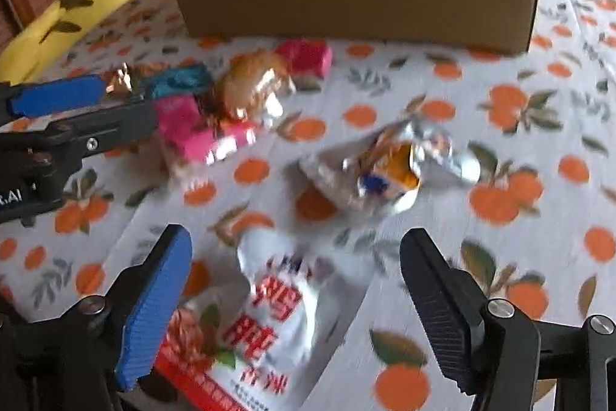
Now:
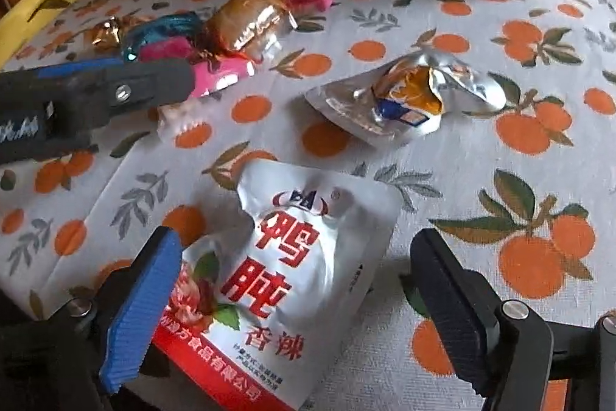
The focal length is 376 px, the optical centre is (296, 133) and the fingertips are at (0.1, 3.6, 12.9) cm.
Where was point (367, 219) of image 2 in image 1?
[344, 287]
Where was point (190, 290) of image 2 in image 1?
[196, 334]
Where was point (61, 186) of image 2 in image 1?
[80, 229]
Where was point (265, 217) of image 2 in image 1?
[259, 279]
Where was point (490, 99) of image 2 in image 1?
[465, 174]
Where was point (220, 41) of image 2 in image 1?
[225, 107]
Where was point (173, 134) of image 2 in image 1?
[182, 191]
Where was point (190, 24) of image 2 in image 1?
[198, 76]
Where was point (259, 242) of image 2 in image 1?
[253, 300]
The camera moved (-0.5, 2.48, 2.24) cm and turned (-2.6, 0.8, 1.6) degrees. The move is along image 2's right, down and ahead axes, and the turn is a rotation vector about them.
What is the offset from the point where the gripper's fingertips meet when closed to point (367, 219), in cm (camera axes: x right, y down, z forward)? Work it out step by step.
Same point in image 1: (344, 287)
Lens distortion: too large to triangulate
Estimated depth ≈ 12.2 cm
Right of the camera = (x - centre x) * depth / focal length = (367 - 296) * 12.2 / 376 = 2.3 cm
Down from the camera = (y - centre y) * depth / focal length = (219 - 133) * 12.2 / 376 = 2.8 cm
From the fingertips = (right, down, depth) - fingertips = (2.3, 2.8, 12.2) - (0.1, 3.6, 12.9) = (2.2, -0.8, -0.7) cm
Is that point where the fingertips would close? maybe
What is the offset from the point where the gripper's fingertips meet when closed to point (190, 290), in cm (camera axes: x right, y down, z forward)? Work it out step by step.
Same point in image 1: (196, 334)
Lens distortion: too large to triangulate
Estimated depth ≈ 11.3 cm
Right of the camera ≈ -3.5 cm
Down from the camera ≈ 5.2 cm
From the fingertips = (right, down, depth) - fingertips = (-3.5, 5.2, 11.3) - (0.1, 3.6, 12.9) = (-3.6, 1.6, -1.6) cm
Is that point where the fingertips would close? maybe
